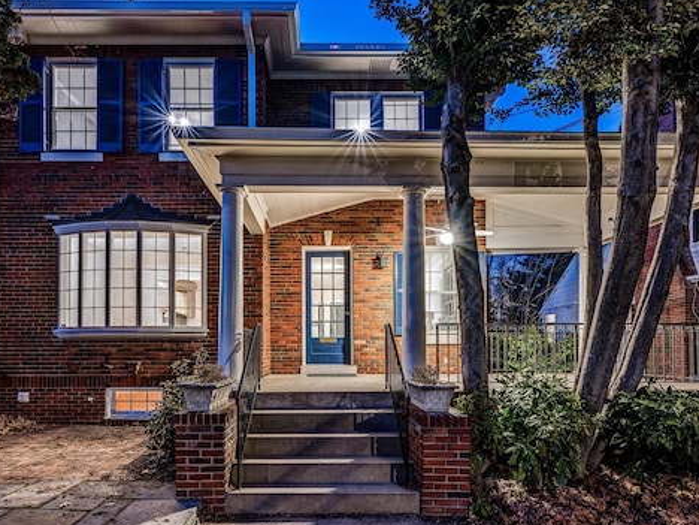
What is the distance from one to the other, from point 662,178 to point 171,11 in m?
7.53

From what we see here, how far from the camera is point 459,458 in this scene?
4294mm

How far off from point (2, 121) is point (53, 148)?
2.95ft

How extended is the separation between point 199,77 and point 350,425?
20.6ft

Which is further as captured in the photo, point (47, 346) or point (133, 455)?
point (47, 346)

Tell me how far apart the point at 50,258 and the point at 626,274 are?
317 inches

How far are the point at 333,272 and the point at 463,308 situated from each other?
382 centimetres

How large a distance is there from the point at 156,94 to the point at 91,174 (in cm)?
166

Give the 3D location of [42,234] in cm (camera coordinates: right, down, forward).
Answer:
(-492, -45, 804)

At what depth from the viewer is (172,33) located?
27.2 feet

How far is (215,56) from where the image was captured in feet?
27.7

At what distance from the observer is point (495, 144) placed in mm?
6151

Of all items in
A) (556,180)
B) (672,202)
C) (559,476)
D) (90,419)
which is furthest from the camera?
(90,419)

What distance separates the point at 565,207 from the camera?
26.5 ft

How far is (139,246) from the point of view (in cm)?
781

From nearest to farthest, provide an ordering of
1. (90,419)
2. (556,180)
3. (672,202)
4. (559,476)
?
1. (559,476)
2. (672,202)
3. (556,180)
4. (90,419)

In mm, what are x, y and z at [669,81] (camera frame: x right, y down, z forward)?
(3382, -1903, 5452)

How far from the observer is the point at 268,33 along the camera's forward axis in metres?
8.33

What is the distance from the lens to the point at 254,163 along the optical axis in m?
6.26

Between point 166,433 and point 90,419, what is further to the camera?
point 90,419

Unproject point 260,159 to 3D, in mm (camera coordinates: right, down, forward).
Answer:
(-1100, -1267, 6264)

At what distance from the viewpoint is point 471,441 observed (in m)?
4.47

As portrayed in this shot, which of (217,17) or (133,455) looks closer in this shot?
(133,455)
